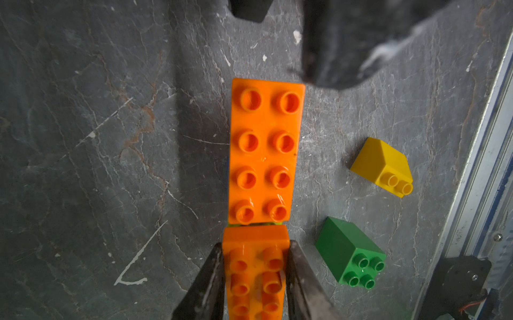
the orange brick at (266, 102)_width	29 millimetres.
the orange brick at (266, 102) major axis length	58 millimetres.
point-to-point distance the orange brick at (266, 102)–the green brick at (353, 257)	132 millimetres.
